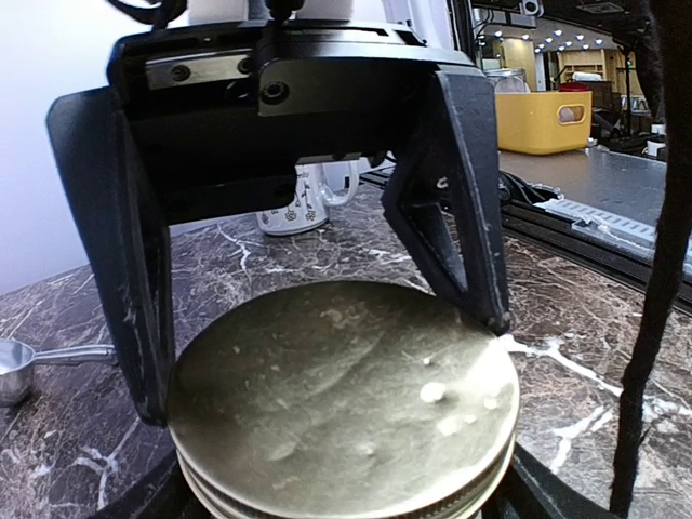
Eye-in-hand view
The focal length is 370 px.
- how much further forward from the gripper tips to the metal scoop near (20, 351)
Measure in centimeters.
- Looks like 8.7 centimeters.
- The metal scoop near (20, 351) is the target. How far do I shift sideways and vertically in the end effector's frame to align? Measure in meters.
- The gripper should go 0.233 meters to the left and 0.052 meters down.
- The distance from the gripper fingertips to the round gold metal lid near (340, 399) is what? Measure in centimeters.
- 3.4 centimeters from the fingertips.
